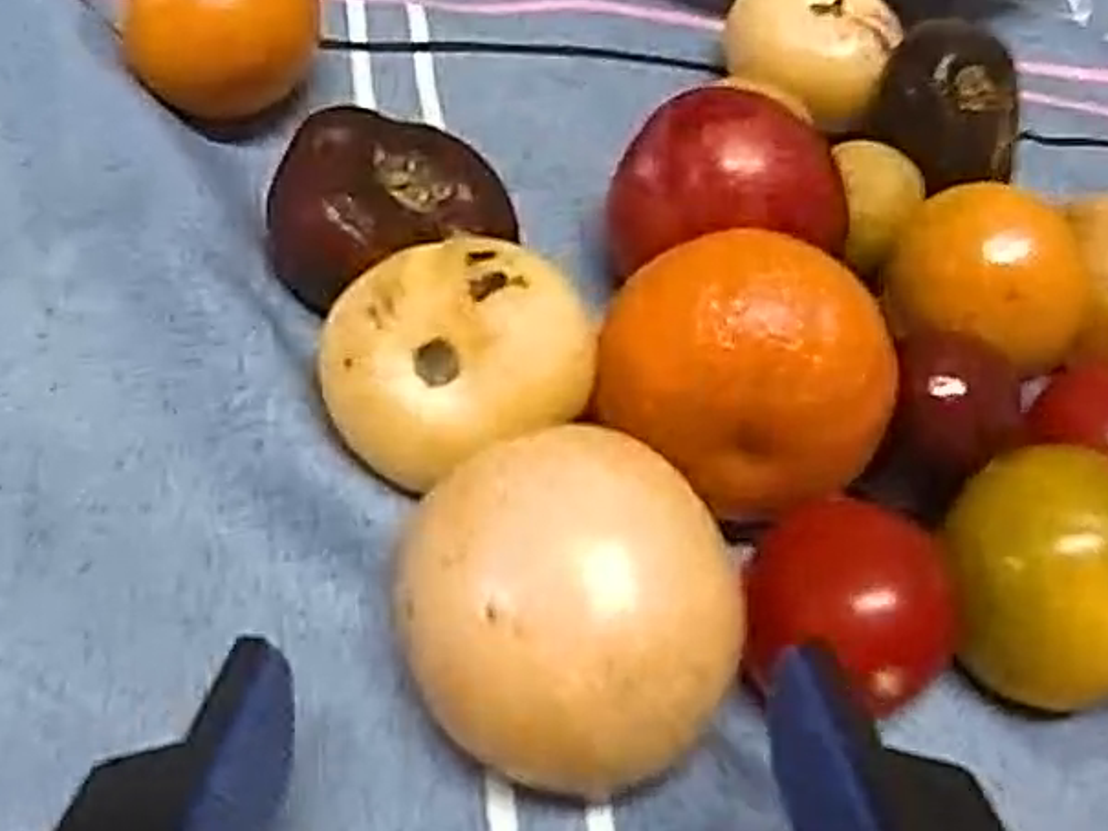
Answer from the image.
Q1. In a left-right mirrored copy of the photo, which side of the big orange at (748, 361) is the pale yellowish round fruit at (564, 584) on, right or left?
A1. right

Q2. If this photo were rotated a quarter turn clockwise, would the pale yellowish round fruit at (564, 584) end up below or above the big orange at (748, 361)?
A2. above

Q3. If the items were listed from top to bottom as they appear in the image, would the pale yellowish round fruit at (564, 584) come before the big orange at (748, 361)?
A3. no

